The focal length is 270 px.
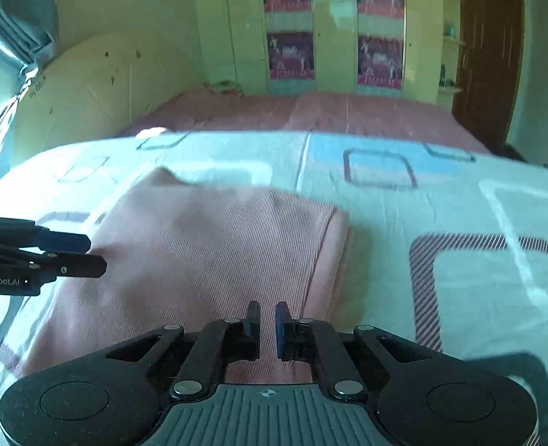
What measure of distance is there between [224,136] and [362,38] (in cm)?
205.6

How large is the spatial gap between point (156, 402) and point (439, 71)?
8.741ft

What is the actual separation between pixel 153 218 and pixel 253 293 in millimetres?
130

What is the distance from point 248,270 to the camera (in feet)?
0.73

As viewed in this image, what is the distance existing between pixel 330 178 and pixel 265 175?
0.283 ft

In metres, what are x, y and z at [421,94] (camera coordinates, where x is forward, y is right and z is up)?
(1.964, 1.289, 1.148)

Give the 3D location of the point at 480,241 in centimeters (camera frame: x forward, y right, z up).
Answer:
(25.3, 24.1, -1.6)

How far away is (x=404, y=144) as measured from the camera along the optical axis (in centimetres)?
43.2

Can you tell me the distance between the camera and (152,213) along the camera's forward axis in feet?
0.86

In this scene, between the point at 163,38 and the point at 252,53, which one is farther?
the point at 252,53

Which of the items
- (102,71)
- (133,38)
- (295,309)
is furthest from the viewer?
(133,38)

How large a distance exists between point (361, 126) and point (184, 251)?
1.05m

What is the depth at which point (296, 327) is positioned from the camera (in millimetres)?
95

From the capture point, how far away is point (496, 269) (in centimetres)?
22.2

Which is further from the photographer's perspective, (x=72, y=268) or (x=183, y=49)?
(x=183, y=49)

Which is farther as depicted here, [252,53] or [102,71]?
[252,53]

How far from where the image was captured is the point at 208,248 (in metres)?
0.23

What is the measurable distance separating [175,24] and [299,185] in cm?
215.2

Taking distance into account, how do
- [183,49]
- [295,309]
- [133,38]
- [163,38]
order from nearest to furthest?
[295,309]
[133,38]
[163,38]
[183,49]

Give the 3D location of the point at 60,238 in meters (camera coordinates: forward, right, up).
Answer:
(0.199, -0.199, -0.011)

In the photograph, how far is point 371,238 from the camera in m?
0.27

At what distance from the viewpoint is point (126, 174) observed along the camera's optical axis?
1.318 feet

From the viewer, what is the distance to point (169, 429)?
39mm
